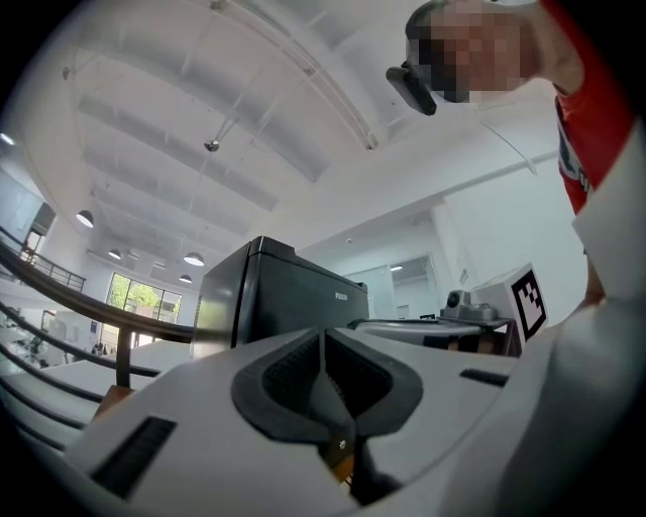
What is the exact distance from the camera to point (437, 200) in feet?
4.319

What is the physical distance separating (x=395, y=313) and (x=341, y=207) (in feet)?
8.384

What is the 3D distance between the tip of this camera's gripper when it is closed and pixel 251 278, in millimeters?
146

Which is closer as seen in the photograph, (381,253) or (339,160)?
(339,160)

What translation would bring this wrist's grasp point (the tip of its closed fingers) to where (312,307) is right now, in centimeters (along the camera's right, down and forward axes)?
(-2.5, 4.0, 16.1)

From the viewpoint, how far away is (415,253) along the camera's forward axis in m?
3.138

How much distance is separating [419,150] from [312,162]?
182.1cm

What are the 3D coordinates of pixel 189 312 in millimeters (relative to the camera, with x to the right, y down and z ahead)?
(-5718, 2412, 5148)

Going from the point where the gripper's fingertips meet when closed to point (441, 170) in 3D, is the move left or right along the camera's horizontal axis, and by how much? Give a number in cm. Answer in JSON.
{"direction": "right", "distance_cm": 128.0}

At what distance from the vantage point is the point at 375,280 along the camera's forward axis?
11.829 ft

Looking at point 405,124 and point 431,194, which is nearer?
point 431,194

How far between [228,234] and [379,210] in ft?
15.304

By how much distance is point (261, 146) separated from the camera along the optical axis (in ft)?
6.934

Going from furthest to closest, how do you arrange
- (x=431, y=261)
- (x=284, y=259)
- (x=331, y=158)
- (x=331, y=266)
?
(x=331, y=266)
(x=431, y=261)
(x=331, y=158)
(x=284, y=259)

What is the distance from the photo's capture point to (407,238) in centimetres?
335.9

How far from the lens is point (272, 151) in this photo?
7.194ft

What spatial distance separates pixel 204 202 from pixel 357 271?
4476mm

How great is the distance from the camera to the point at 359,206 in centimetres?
186.2

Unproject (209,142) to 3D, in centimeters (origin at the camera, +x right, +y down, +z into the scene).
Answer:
(-138.5, -141.1, 136.2)

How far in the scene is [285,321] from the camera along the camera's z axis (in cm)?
21.5

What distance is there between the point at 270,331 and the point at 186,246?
6720mm

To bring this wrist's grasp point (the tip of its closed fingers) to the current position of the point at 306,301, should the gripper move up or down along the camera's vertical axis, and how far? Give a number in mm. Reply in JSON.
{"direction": "down", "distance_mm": 25}

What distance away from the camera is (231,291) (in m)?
0.233

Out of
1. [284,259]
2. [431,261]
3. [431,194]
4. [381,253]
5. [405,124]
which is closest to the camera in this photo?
[284,259]

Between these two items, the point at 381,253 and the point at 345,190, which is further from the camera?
the point at 381,253

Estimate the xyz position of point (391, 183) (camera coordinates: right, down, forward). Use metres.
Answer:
(0.841, -0.893, 1.650)

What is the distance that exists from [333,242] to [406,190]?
117.1 centimetres
